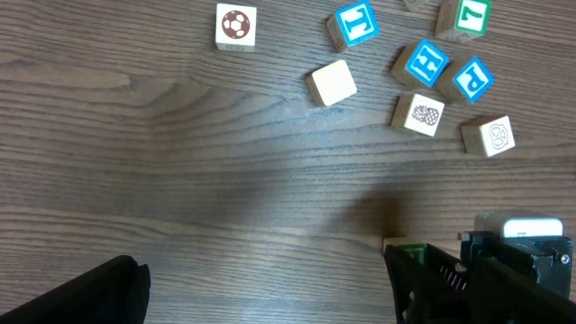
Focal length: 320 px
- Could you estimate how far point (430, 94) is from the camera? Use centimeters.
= 30.5
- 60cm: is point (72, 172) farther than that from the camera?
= No
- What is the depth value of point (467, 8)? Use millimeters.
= 267
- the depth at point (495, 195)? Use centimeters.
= 32.8
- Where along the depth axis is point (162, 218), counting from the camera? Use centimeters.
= 29.3
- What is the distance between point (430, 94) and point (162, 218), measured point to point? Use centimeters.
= 27.4
